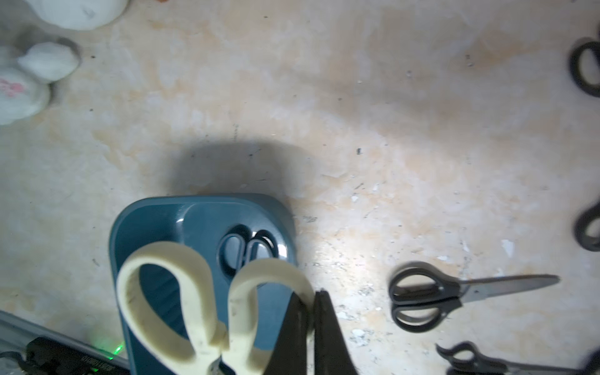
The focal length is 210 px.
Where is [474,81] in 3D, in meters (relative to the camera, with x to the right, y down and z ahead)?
(0.157, -0.088, 0.193)

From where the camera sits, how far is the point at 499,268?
0.712ft

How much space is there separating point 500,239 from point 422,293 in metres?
0.092

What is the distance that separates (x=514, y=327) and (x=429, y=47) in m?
0.284

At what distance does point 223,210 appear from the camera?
0.230 metres

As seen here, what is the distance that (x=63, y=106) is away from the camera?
0.769 ft

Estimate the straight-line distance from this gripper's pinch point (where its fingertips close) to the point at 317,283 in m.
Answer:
0.152

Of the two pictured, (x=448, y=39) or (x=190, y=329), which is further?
(x=448, y=39)

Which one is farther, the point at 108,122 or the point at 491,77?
the point at 108,122

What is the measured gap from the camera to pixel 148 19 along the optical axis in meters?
0.212

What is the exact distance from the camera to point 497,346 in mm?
230

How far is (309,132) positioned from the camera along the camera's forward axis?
0.213 m

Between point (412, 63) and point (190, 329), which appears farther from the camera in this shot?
point (412, 63)

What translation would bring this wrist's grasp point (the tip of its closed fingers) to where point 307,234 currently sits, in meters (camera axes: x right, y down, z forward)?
(0.003, 0.000, 0.134)

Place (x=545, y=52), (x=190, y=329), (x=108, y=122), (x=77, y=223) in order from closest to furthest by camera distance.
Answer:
(x=190, y=329)
(x=545, y=52)
(x=108, y=122)
(x=77, y=223)

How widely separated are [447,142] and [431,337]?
0.200 m

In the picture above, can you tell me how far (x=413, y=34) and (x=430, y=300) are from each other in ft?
0.799

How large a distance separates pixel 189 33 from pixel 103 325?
0.352 metres

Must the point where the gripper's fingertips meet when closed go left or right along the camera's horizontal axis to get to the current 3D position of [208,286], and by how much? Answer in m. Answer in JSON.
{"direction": "left", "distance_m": 0.042}

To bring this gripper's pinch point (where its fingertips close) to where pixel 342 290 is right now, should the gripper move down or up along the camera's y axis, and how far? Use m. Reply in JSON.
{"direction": "down", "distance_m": 0.060}

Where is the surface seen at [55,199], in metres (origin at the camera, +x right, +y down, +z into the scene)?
(-0.301, 0.016, 0.254)

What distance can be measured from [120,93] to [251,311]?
26.4 centimetres

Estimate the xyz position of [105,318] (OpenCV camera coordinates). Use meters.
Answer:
(-0.258, 0.162, 0.272)

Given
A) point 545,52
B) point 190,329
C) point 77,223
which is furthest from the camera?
point 77,223

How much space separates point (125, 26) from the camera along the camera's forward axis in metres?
0.215

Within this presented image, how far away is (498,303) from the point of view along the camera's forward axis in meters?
0.223

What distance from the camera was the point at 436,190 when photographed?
211mm
